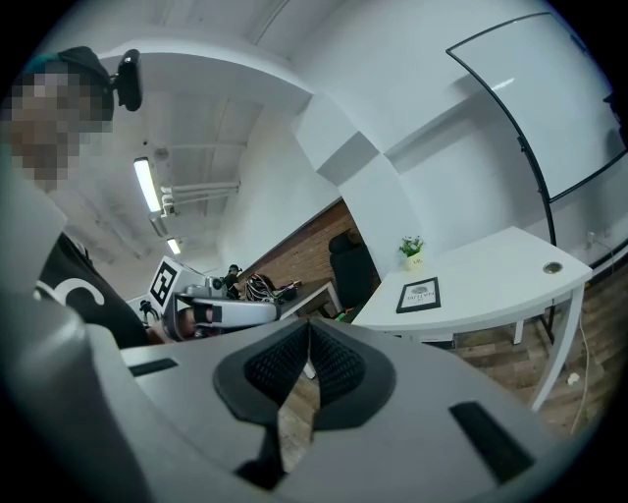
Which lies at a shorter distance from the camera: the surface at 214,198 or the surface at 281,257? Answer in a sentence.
Comparing the surface at 214,198 with the surface at 281,257, the nearer to the camera is the surface at 281,257.

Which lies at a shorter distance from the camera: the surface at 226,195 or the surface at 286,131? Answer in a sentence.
Comparing the surface at 226,195 with the surface at 286,131, the nearer to the camera is the surface at 286,131.

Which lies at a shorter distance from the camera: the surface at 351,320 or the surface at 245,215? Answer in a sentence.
Comparing the surface at 351,320 with the surface at 245,215, the nearer to the camera is the surface at 351,320.

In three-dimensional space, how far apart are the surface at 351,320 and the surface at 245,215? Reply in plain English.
Straight-line distance, the surface at 351,320 to the surface at 245,215: 2.45 m.

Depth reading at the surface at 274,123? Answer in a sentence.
The image puts the surface at 274,123 at a depth of 1.45 m.

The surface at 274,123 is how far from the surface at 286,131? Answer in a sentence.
Going straight from the surface at 286,131 to the surface at 274,123 covers 0.29 m.

